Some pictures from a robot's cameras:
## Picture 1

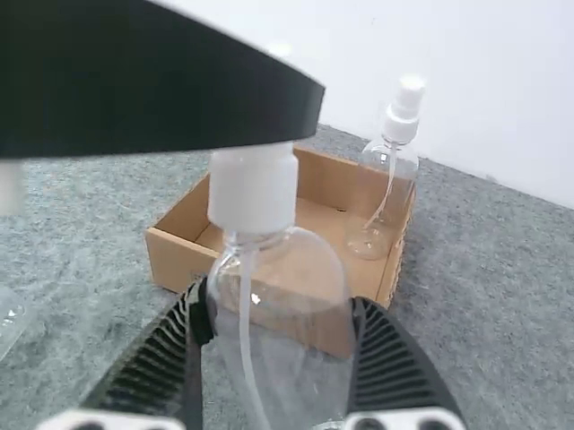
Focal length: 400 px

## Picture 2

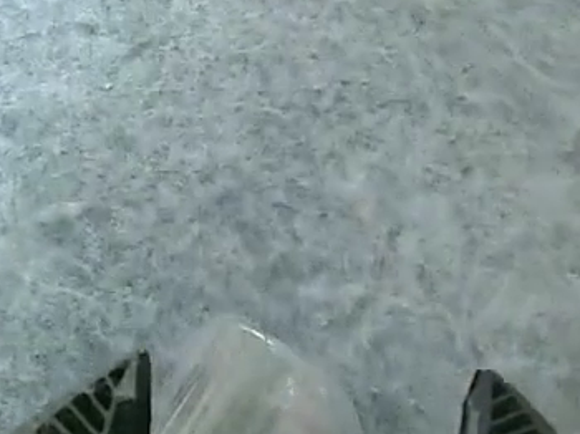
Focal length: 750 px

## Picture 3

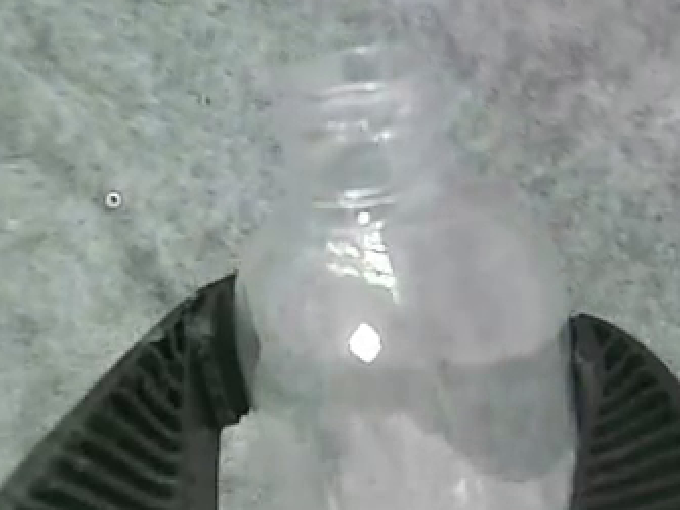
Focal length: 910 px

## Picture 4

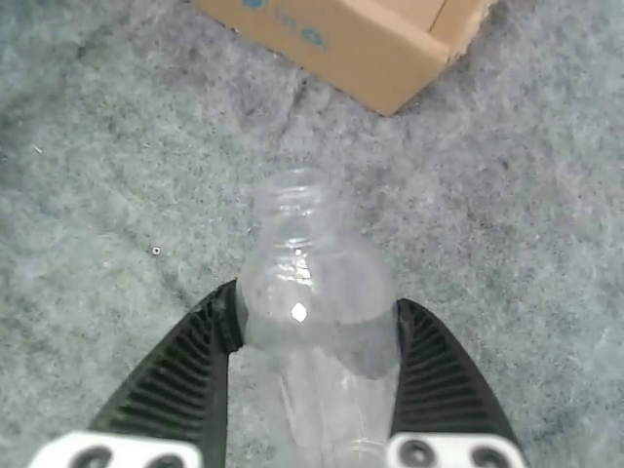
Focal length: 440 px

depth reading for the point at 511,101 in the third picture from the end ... 24.1 cm
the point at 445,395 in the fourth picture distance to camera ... 9.1 cm
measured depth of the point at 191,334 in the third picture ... 12.4 cm
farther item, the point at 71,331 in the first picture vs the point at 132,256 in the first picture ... the point at 132,256 in the first picture
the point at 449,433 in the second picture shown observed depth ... 19.3 cm
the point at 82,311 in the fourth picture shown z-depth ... 15.7 cm
